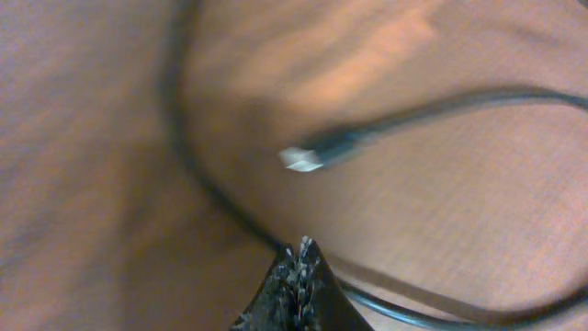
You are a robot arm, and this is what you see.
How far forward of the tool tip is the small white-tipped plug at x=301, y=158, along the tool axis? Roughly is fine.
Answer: 4 centimetres
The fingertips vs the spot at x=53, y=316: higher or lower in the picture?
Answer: higher
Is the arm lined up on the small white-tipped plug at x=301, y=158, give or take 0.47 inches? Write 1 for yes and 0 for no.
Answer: 0
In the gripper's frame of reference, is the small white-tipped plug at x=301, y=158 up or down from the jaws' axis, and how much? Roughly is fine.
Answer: up by 2 centimetres
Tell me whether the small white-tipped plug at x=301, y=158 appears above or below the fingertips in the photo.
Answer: above
